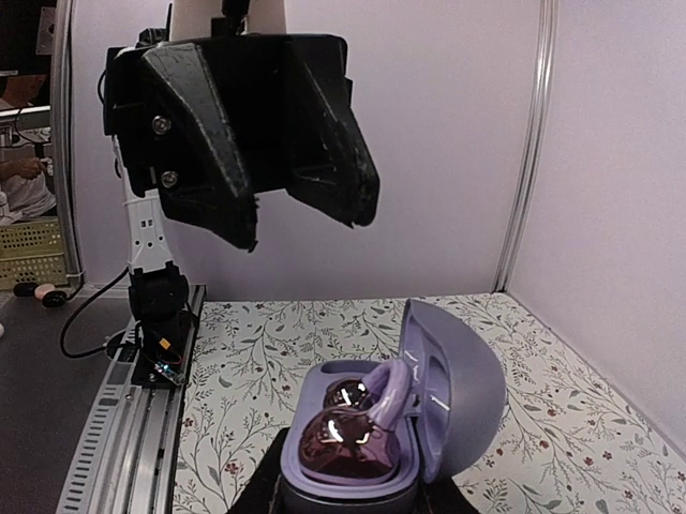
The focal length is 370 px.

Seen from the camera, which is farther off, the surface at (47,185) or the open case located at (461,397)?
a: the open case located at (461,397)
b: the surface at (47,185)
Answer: b
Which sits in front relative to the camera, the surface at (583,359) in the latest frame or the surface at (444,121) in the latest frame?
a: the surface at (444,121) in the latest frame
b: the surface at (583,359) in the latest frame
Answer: b
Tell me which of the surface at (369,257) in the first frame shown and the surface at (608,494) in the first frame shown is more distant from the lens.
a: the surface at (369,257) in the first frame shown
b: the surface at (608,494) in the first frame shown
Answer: a
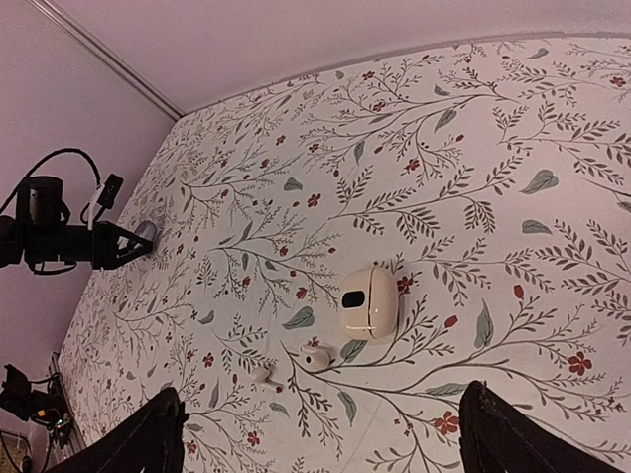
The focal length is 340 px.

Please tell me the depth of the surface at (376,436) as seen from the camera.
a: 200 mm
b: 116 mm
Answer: a
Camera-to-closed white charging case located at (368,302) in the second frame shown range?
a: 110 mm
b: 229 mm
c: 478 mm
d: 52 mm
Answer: b
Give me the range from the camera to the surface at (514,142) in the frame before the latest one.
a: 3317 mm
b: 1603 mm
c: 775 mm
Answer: c
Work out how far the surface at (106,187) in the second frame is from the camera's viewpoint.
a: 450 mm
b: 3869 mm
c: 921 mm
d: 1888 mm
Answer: a
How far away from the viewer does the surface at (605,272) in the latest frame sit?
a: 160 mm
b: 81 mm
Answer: a
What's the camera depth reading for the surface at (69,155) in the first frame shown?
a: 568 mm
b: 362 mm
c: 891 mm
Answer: a
